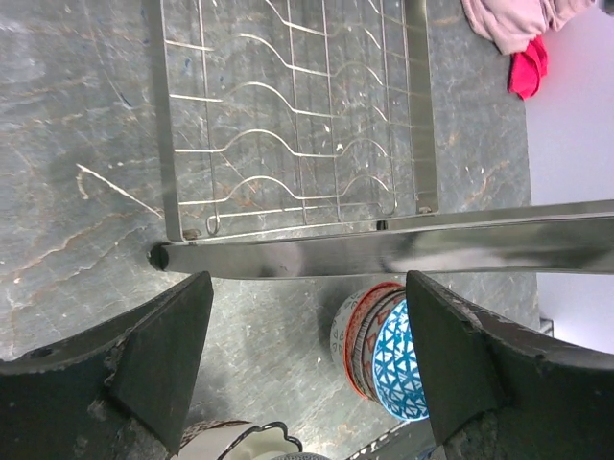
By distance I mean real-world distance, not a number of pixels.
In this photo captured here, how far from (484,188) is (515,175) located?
0.389ft

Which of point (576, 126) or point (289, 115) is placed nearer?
point (289, 115)

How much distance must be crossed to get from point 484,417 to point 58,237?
11.00 inches

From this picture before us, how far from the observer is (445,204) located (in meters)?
0.545

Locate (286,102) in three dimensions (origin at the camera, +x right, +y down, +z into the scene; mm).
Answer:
(-27, -128, 375)

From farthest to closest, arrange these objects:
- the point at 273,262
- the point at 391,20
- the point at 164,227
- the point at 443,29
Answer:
the point at 443,29 → the point at 391,20 → the point at 164,227 → the point at 273,262

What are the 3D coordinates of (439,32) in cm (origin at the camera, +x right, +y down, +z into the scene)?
(18.7, -29.0, 54.5)

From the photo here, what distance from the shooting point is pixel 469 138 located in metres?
0.590

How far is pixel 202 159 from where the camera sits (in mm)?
321

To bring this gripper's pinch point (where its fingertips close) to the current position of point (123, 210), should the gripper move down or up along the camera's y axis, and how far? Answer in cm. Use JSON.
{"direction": "up", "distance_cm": 3.4}

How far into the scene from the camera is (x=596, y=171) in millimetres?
684

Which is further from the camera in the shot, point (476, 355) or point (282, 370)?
point (282, 370)

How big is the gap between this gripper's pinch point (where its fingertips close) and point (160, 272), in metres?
0.192

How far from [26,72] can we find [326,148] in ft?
0.858

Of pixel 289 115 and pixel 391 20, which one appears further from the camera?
pixel 391 20

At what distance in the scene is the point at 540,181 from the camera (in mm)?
752

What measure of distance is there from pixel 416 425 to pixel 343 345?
0.244 meters

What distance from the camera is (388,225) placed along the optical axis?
1.490 feet

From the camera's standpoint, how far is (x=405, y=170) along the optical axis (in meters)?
0.489

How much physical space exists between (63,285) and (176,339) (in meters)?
0.201

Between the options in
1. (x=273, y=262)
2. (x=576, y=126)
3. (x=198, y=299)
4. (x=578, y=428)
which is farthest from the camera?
(x=576, y=126)

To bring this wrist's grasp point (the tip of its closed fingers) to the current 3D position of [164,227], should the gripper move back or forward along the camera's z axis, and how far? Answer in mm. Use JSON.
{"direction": "forward", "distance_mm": 151}

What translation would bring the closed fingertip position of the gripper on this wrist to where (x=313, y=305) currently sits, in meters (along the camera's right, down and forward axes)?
(0.003, 0.060, 0.244)

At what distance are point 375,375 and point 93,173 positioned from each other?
27.1 cm

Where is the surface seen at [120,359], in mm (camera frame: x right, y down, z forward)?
(-40, 27, 77)

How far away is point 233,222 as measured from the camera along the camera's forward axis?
0.338 meters

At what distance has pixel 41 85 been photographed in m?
0.252
